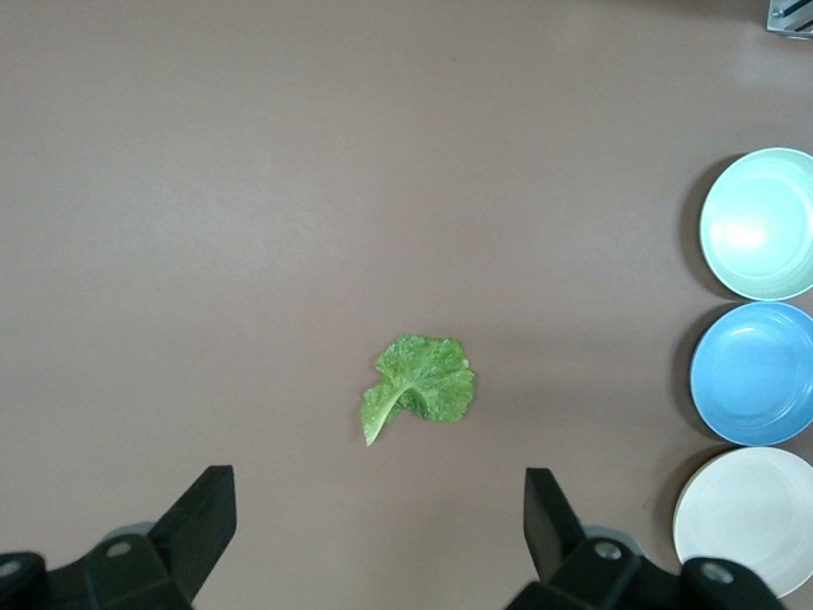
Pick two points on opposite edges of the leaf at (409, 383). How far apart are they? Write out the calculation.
True size ≈ 14.1 cm
Edges: (364, 396), (467, 368)
Apparent size = sqrt((467 - 364)^2 + (396 - 368)^2) = 107 px
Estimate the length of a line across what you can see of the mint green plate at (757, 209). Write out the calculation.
True size ≈ 19.2 cm
Edges: (756, 151), (756, 299)
Apparent size = 299 - 151 = 148 px
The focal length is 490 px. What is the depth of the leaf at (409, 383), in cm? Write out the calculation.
Distance = focal length * true size / apparent size = 490 * 14.1 / 107 = 64.6 cm
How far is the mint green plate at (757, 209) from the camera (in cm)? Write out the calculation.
Distance = focal length * true size / apparent size = 490 * 19.2 / 148 = 63.6 cm
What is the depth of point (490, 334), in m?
0.660
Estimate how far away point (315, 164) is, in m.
0.629
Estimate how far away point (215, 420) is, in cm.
65.2
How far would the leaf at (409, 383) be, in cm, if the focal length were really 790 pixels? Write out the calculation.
Distance = focal length * true size / apparent size = 790 * 14.1 / 107 = 104.1 cm
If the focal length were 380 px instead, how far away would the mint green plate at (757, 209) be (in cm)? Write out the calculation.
Distance = focal length * true size / apparent size = 380 * 19.2 / 148 = 49.3 cm
